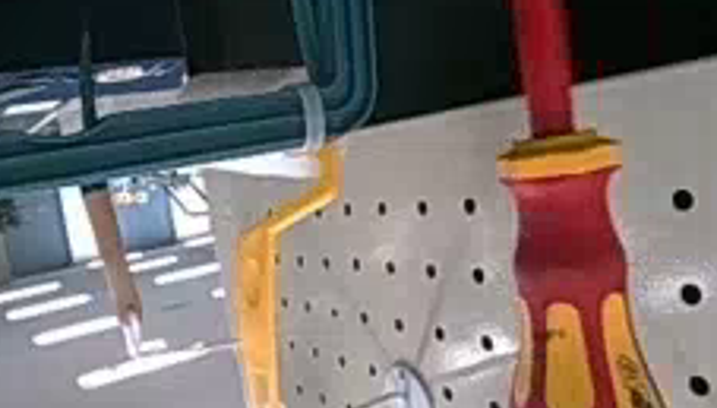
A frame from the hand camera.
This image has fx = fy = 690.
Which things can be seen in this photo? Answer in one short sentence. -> A red and yellow tool handle, a pale board with rows of holes, a yellow bent piece and a dark green frame-like object are in view.
How far into the scene is the handle near <112, 251>, counting from the camera? -> About 0.428 metres.
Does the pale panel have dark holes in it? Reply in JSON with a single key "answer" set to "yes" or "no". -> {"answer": "yes"}
depth of the spot at pixel <649, 327> -> I'd estimate 0.234 metres.
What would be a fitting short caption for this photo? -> Red and yellow tool by a pegboard
